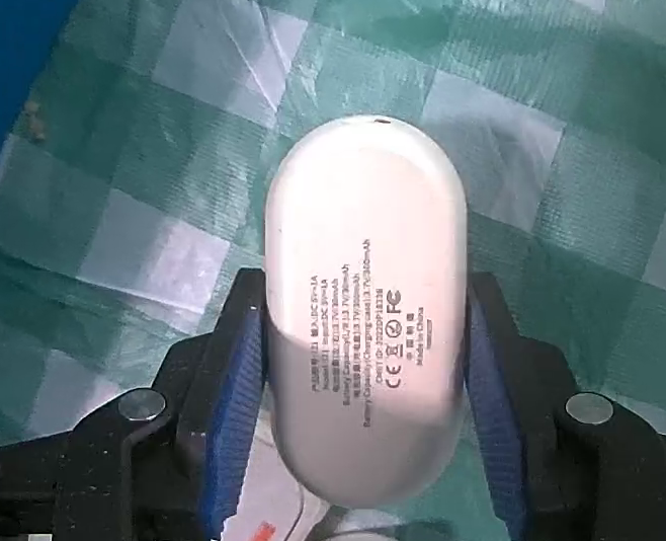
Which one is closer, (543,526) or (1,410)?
(543,526)

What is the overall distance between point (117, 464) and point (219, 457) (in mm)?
13

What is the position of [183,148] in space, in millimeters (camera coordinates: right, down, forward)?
(-38, -30, 153)

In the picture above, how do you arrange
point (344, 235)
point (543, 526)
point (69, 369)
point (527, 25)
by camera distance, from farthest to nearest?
1. point (69, 369)
2. point (527, 25)
3. point (344, 235)
4. point (543, 526)

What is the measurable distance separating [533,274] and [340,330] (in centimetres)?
6.9

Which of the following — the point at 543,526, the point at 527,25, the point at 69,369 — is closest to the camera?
the point at 543,526

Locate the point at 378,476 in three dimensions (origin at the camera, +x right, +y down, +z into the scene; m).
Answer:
(0.008, 0.038, 0.109)

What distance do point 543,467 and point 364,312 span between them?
0.130ft

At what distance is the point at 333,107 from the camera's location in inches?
5.85

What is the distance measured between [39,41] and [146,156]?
44 mm

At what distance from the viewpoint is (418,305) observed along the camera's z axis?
101mm

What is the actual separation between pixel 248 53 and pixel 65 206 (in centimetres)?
6.5

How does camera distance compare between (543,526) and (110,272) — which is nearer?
(543,526)

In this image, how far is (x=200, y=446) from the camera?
78 mm

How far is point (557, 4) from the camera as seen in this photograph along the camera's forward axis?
140 mm

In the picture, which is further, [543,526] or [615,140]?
[615,140]

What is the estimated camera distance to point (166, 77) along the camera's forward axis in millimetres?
151

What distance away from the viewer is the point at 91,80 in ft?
0.50

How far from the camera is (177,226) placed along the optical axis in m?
0.16

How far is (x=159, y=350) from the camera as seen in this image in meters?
0.16

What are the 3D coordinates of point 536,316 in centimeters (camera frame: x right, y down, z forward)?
(5.1, 1.3, 15.3)

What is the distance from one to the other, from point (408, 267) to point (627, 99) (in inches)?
3.38

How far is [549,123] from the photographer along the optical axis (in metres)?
0.14
